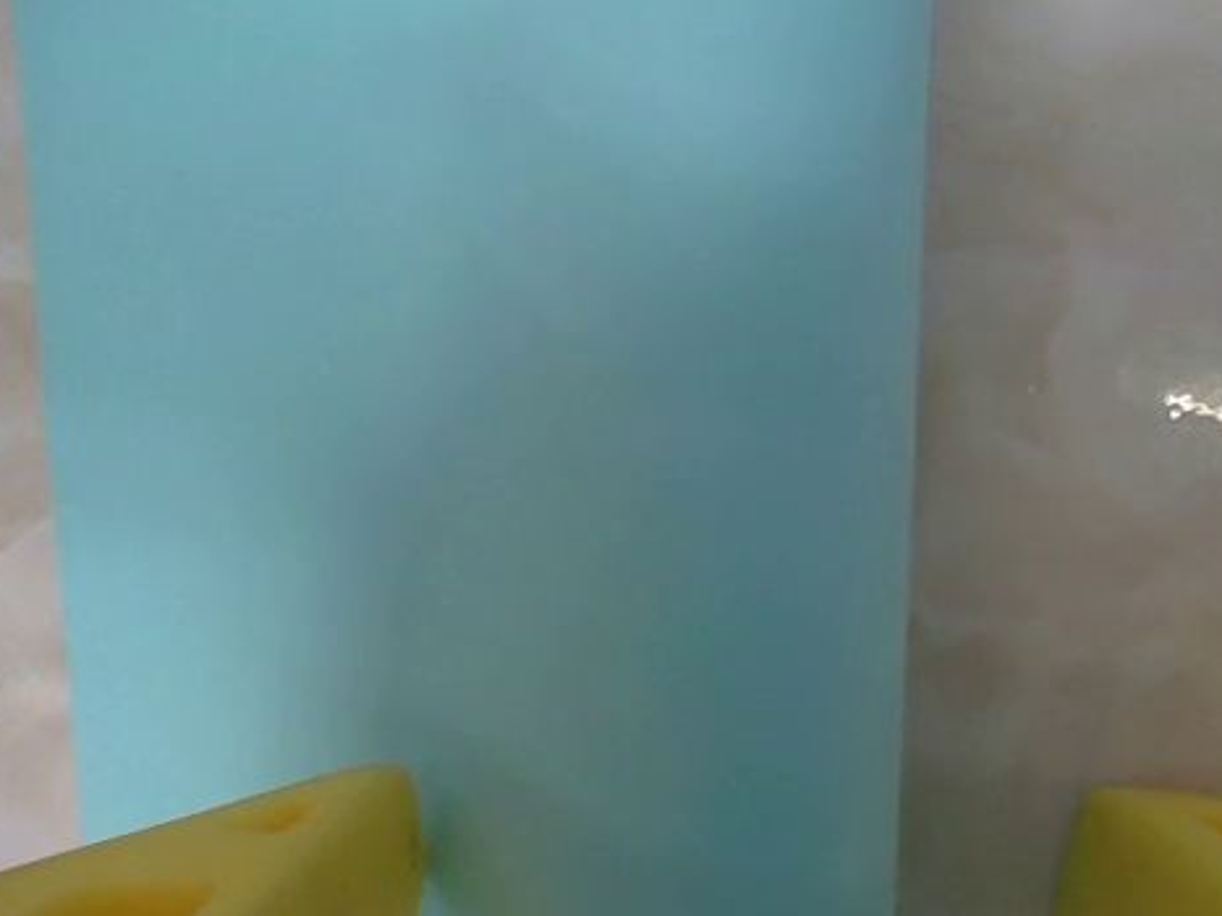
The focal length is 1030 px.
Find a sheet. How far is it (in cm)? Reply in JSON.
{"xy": [469, 365], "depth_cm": 8.6}
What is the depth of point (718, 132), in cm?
8.1
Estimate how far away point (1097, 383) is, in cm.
8.2
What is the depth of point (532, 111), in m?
0.08
